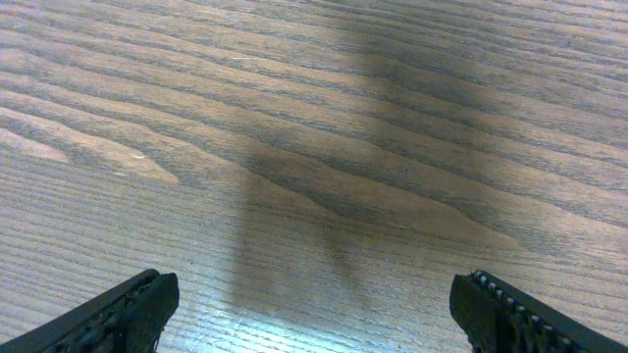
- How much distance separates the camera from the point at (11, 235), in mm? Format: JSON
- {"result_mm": 157}
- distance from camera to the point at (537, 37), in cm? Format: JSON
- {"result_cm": 16}
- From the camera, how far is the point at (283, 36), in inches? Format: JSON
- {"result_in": 6}
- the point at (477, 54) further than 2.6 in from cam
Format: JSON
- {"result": true}
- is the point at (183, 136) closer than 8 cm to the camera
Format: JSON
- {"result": false}
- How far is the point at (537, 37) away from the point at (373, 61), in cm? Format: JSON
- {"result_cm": 8}
